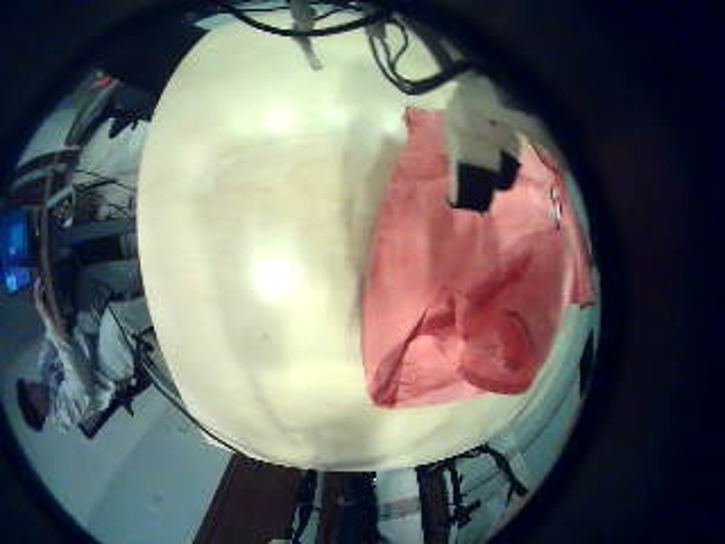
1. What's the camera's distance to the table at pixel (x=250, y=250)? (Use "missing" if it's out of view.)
Depth: 4.2 inches.
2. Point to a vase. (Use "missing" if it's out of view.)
missing
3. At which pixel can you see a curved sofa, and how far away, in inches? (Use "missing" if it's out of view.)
missing
